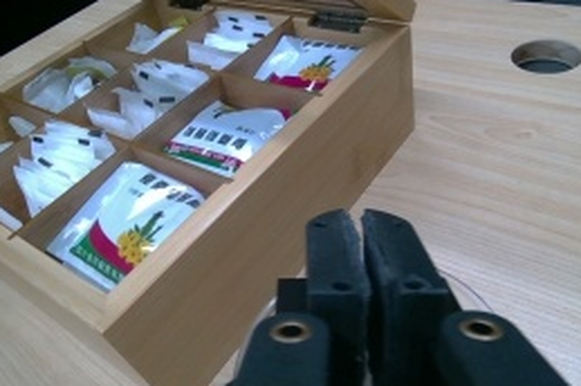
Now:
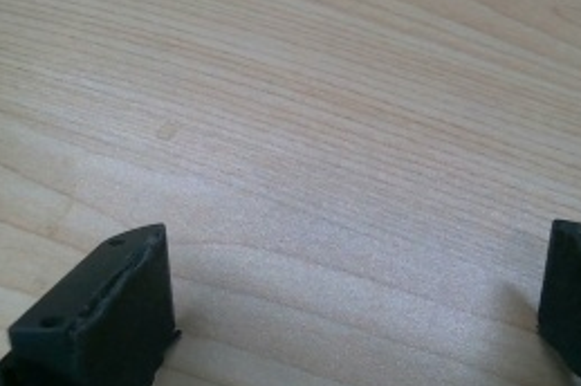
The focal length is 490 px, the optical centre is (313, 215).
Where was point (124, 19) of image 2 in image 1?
[538, 294]
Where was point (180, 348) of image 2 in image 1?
out of view
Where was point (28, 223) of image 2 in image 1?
out of view
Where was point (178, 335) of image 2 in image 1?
out of view
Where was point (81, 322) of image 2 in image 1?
on the gripper
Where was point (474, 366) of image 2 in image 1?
out of view
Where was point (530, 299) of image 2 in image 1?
out of view
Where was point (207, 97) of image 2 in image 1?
out of view
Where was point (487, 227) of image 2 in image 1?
out of view
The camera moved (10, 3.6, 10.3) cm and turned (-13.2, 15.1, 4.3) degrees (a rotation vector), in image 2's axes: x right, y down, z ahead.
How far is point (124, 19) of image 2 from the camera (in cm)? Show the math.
Match in image 1: (538, 294)
Lens distortion: small
With the camera's turn undone = (538, 294) rotated by (13.2, -15.1, -4.3) degrees = (395, 167)
Shift in x = 395 - 124 = 271 px
Pixels from centre = 395 - 313 = 82 px
Depth = (focal length * move right - pixels from centre * move ahead) / shift = (490 * 10 - 82 * 10.3) / 271 = (4900 - 844.6) / 271 = 4055.4 / 271 = 15.0 cm
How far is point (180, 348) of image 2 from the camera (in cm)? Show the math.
Match in image 1: out of view, so can't triangulate
Depth by eye ≈ 10.0 cm
